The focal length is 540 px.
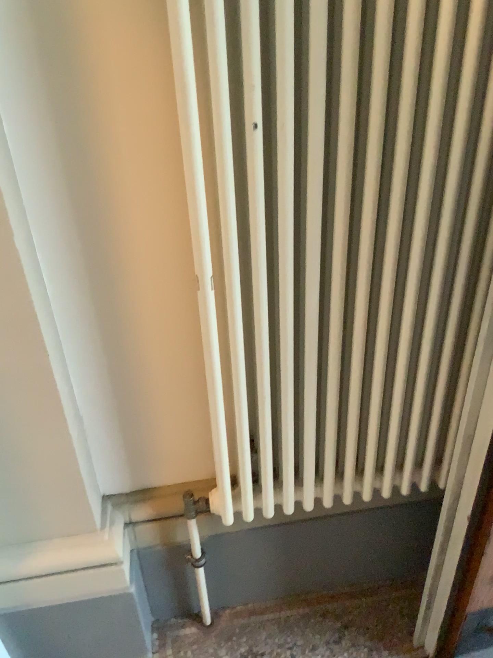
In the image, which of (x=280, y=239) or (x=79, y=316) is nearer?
(x=280, y=239)

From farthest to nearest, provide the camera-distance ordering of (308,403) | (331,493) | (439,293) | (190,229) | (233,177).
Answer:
(331,493), (308,403), (439,293), (190,229), (233,177)

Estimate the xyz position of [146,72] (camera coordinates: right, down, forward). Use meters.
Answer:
(-0.15, -0.38, 0.84)

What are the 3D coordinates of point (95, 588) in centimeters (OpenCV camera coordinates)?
(-33, 59, 121)

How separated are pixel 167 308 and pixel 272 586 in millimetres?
876

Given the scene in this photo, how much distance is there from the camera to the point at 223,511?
1227 millimetres

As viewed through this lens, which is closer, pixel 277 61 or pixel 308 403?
pixel 277 61

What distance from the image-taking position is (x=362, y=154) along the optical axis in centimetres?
83

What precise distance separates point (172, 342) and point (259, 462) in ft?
1.02

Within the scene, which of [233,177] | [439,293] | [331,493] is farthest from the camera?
[331,493]

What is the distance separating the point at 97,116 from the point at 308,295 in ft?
1.50

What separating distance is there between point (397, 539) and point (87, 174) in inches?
47.9

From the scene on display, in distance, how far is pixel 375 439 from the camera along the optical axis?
3.82 ft

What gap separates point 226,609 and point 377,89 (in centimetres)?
132

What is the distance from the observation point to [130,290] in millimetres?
1026

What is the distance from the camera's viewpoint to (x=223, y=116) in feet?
2.70

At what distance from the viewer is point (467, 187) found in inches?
34.9

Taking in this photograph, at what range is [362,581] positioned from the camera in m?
1.52

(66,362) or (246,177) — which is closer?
(246,177)

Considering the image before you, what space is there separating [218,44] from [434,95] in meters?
0.33

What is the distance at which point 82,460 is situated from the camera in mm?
1103

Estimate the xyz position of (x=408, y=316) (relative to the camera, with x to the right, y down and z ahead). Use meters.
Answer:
(0.30, -0.01, 1.01)

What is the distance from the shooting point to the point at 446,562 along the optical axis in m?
1.14
